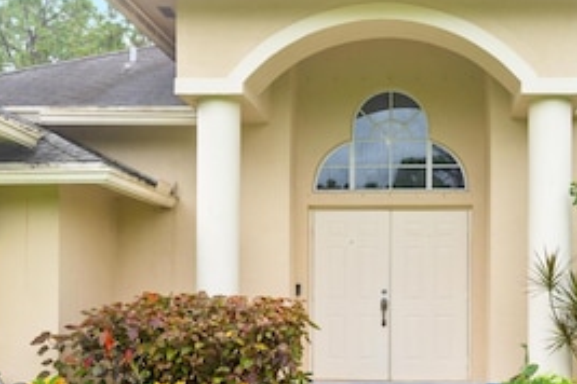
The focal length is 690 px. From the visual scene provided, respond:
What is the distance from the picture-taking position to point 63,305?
27.1 feet

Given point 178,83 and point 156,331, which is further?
point 178,83

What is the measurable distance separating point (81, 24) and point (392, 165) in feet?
68.2

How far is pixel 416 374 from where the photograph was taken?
9253mm

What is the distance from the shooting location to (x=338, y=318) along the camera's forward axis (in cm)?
960

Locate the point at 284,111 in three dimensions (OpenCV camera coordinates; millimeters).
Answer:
(-13, -1068, 9662)

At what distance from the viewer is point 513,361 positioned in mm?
8294

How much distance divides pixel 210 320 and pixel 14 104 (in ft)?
17.9

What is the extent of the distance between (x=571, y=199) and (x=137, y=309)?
4.86m

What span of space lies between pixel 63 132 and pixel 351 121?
396 cm

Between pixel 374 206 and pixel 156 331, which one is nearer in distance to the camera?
pixel 156 331

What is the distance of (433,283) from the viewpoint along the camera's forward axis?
940cm

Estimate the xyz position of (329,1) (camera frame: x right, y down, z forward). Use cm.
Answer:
(51, -213, 815)

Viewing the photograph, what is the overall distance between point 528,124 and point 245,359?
4.43m

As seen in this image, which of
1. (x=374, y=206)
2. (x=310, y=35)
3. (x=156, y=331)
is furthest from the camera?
(x=374, y=206)

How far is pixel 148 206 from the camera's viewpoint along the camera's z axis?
9.90 m

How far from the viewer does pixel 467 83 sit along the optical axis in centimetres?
964

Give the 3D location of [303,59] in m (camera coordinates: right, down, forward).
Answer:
(0.25, -1.71, 9.39)

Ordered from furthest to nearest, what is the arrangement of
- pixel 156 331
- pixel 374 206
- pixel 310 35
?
pixel 374 206
pixel 310 35
pixel 156 331

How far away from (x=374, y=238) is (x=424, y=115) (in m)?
1.87

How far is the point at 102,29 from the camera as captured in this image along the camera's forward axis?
27.3 meters

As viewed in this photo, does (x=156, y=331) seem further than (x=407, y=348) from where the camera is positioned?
No

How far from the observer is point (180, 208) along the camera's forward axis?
9.96 metres
